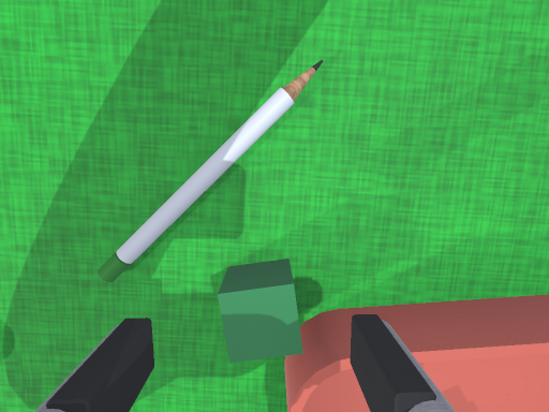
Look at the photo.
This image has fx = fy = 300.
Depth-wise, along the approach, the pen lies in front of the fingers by 4.2 cm.
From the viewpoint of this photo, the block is 11.6 cm away.
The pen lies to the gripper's left.
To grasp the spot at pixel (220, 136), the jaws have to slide left.
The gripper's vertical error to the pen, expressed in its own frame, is 5.1 cm up.
